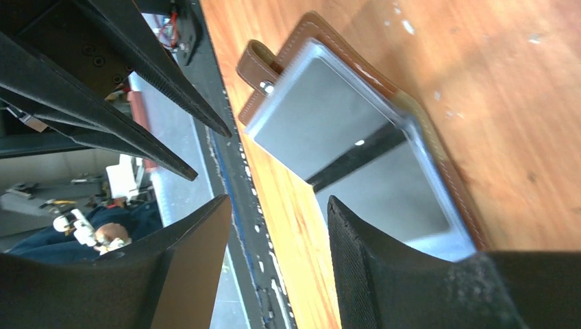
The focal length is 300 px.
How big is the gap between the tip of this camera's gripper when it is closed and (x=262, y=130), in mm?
63

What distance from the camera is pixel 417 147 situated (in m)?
0.14

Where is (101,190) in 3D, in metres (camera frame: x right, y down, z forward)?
(-0.617, 0.093, 0.966)

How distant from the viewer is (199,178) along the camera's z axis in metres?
0.46

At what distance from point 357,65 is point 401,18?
0.04 m

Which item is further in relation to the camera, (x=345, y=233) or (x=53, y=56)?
(x=53, y=56)

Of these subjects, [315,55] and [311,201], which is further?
[311,201]

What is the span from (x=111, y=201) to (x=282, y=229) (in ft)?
2.97

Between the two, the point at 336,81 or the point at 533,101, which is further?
the point at 336,81

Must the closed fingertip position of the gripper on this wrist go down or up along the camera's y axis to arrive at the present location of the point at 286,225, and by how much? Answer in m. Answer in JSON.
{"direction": "down", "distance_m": 0.039}

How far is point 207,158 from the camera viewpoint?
0.41m

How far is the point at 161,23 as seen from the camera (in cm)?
43.6

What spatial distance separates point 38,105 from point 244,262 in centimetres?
28.0

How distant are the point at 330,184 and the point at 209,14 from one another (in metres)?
0.27

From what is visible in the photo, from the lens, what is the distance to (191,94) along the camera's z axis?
0.13 meters

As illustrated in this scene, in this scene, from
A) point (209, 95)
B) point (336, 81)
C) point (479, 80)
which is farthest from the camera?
point (209, 95)

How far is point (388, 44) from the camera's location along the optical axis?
0.16 metres

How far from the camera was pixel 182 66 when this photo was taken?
1.398 feet

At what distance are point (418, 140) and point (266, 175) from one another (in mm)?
170

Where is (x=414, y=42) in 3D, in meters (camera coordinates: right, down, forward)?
(0.063, -0.059, 0.145)

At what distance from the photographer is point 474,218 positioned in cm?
13.4

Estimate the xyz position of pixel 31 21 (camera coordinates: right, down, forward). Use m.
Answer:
(-0.108, -0.059, 0.123)

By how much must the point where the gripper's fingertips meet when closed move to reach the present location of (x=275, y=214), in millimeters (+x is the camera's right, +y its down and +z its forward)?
(-7, 31, 139)

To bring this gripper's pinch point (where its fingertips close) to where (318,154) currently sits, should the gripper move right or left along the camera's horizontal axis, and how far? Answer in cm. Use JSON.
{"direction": "right", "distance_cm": 2.6}

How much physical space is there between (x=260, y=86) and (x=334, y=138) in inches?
2.12

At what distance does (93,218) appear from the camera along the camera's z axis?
951 mm

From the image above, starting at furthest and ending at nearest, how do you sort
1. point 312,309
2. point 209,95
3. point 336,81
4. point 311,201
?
point 209,95, point 312,309, point 311,201, point 336,81
